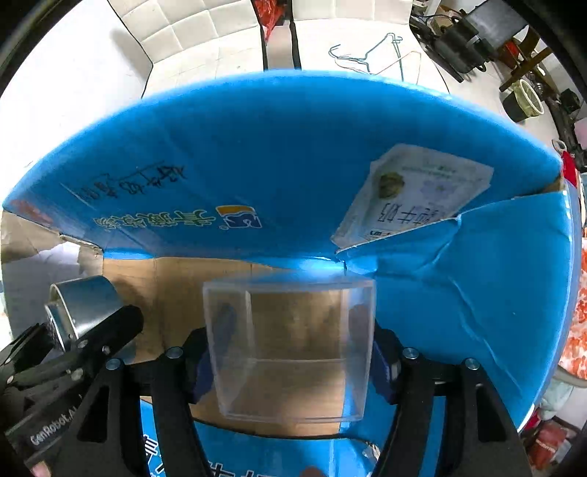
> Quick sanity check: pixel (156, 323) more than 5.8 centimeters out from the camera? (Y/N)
Y.
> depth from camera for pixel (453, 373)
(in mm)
Depth: 63 millimeters.
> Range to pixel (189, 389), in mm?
58 millimeters.
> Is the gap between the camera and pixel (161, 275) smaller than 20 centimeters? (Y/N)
Y.
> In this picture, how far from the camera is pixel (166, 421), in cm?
About 4.1 centimeters from the camera.
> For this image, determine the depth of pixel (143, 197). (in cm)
Close to 6.7 centimeters.
